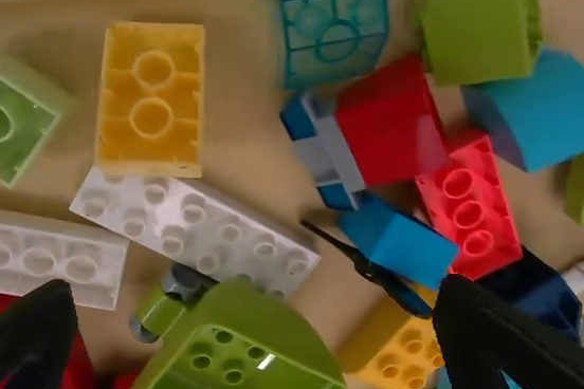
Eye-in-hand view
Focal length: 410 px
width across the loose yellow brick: 1.2 inches.
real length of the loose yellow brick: 2.0 inches.
